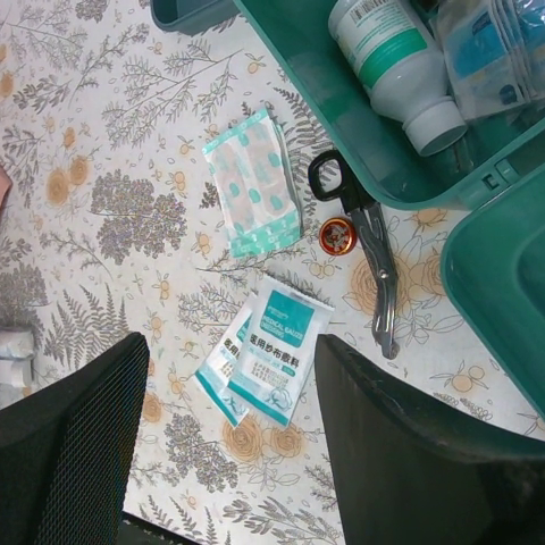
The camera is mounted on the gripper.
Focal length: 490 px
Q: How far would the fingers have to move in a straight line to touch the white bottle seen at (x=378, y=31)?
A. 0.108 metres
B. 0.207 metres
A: B
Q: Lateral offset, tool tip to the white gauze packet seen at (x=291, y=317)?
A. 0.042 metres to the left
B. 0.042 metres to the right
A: B
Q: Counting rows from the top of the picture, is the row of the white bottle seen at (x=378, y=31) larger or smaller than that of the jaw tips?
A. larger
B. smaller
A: B
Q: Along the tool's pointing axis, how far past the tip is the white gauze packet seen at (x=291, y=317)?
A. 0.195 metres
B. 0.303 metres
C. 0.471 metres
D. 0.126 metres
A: D
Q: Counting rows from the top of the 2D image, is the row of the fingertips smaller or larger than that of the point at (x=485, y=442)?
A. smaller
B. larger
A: A
